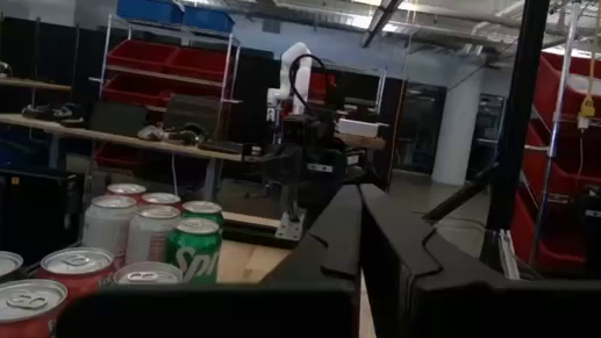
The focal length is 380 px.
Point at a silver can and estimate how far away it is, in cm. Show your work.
Pixel: (112, 210)
Edges: (84, 223), (127, 233)
Size in the image = √((127 - 84)² + (233 - 223)²) = 44 px
Real size ≈ 5.6 cm
Depth = focal length · real size / size in the image = 380 · 5.6 / 44 = 48.4 cm
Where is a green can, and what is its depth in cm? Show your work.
Pixel: (194, 239)
Edges: (166, 250), (219, 250)
Size in the image = 219 - 166 = 53 px
Real size ≈ 6.1 cm
Depth = focal length · real size / size in the image = 380 · 6.1 / 53 = 43.7 cm
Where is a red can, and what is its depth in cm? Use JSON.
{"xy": [13, 309], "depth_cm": 25.1}
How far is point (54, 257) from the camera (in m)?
0.329
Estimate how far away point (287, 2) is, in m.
4.019
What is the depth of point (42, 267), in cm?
31.0
